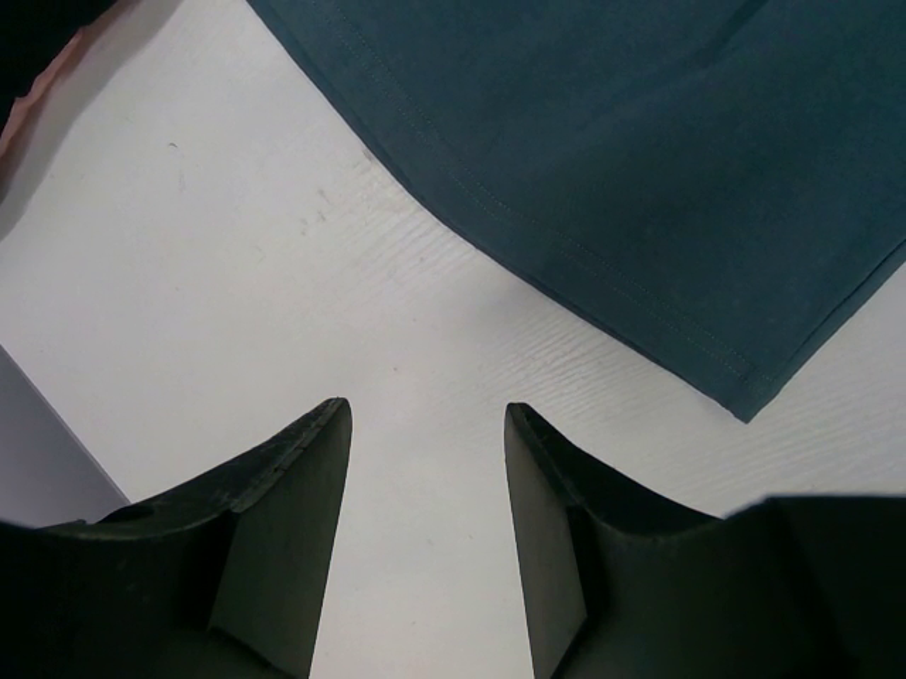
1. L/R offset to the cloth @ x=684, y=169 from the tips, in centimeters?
My estimate is 9.6 centimeters right.
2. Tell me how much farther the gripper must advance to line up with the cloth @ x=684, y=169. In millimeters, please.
107 millimeters.
